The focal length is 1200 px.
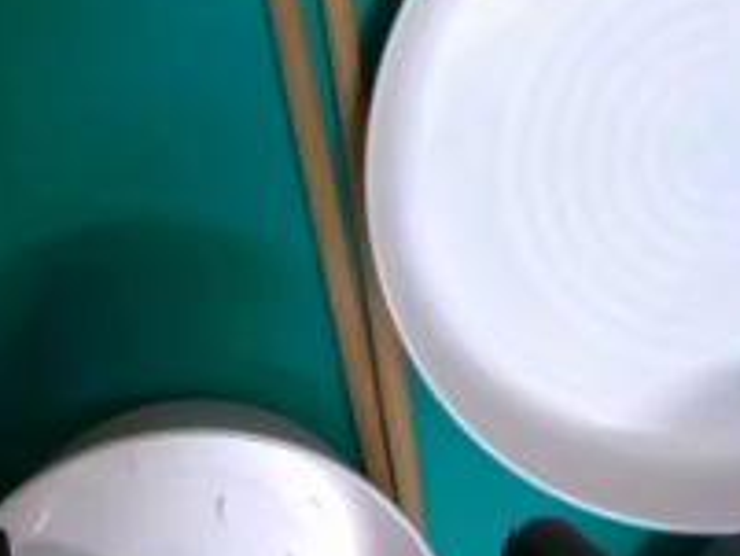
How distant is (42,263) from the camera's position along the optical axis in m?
0.289

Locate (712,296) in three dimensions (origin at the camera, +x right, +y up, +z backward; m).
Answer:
(0.085, -0.004, -0.313)

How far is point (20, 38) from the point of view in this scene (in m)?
0.272

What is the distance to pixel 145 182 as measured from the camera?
287 mm

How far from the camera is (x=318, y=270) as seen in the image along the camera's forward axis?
11.77 inches

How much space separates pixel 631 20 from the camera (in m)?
0.289

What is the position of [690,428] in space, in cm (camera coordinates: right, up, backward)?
(8.1, -3.8, -32.0)

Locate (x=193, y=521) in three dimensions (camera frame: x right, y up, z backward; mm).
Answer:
(-45, -61, -307)

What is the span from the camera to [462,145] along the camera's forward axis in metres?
0.288

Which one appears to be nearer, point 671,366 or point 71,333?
point 71,333

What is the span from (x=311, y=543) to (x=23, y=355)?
86 mm

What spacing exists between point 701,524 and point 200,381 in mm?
128

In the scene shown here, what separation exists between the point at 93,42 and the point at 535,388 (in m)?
0.138

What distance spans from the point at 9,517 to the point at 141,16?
121 millimetres

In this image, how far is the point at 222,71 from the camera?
0.925 ft

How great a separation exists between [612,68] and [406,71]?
53 millimetres

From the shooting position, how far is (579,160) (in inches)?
11.69

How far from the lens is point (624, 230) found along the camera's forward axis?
0.304 meters

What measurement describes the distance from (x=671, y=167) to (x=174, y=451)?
0.141m

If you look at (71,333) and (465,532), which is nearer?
(71,333)
